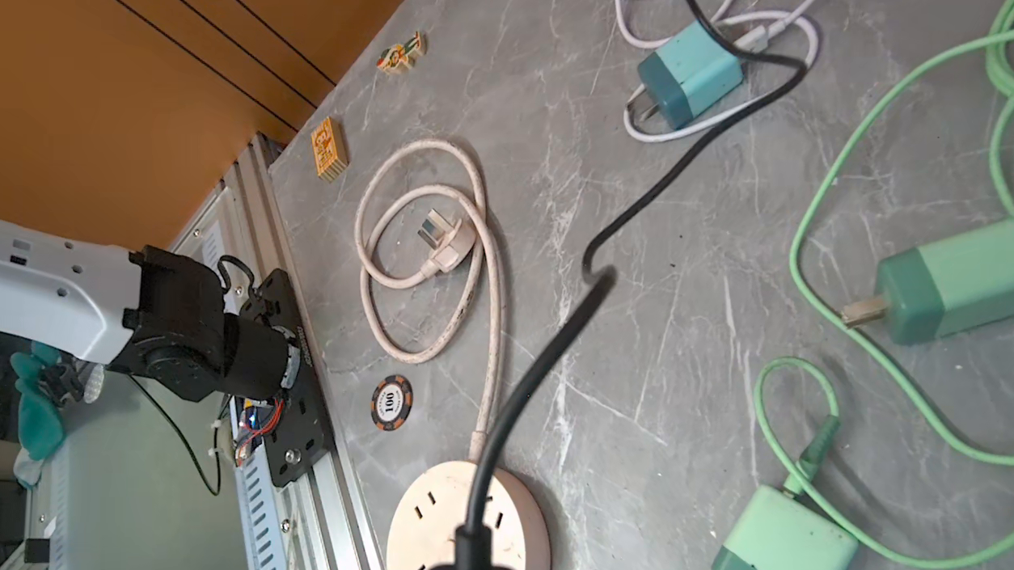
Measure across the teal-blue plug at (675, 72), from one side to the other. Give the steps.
Actual size ≈ 4.4 cm
Opposite edges: (657, 49), (705, 109)
Apparent size = √((705 − 657)² + (109 − 49)²) = 77 px
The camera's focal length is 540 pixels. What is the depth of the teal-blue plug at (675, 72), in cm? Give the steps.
Depth = focal length × actual size / apparent size = 540 × 4.4 / 77 = 30.9 cm
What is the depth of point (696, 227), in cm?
31.1
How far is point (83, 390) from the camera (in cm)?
74.1
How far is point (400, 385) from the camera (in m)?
0.41
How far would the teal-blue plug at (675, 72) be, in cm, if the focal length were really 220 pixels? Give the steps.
Depth = focal length × actual size / apparent size = 220 × 4.4 / 77 = 12.6 cm
